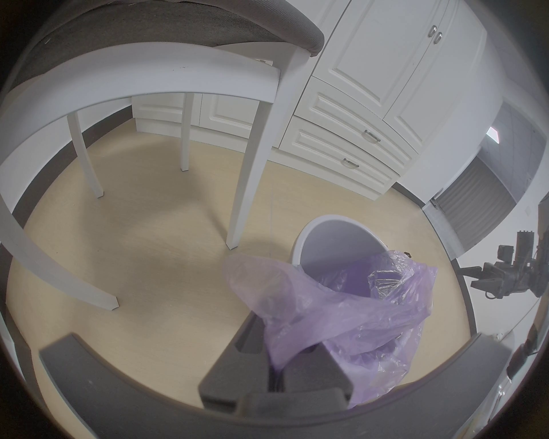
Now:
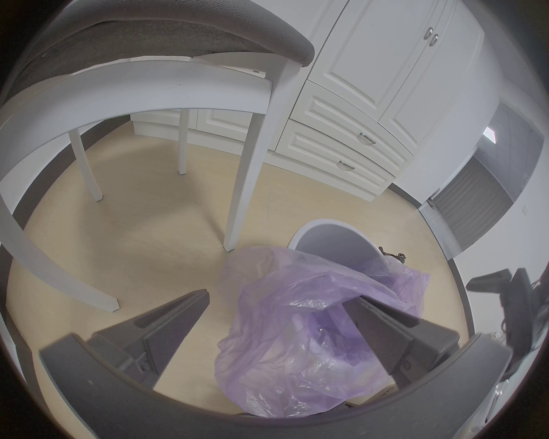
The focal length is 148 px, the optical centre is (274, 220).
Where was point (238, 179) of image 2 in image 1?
[242, 173]
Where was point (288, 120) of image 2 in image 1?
[292, 116]
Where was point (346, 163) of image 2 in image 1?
[351, 161]
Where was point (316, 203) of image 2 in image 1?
[320, 201]
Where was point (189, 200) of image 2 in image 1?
[191, 196]
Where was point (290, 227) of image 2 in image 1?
[294, 225]
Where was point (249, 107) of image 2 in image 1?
[256, 95]
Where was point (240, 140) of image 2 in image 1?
[244, 137]
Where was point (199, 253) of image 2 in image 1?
[201, 250]
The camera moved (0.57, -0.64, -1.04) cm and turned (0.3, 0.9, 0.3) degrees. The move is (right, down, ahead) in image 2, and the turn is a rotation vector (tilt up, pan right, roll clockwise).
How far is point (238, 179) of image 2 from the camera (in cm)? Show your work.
Same point in image 1: (242, 173)
Lens distortion: small
With the camera's turn undone = (242, 173) rotated by (-0.3, -0.9, -0.3) degrees = (239, 174)
Parallax in y = 174 − 179 = -5 px, too small to triangulate
Depth by eye ≈ 23.7 cm
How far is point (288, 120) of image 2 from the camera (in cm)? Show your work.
Same point in image 1: (292, 116)
Lens distortion: too large to triangulate
Depth by eye ≈ 58.0 cm
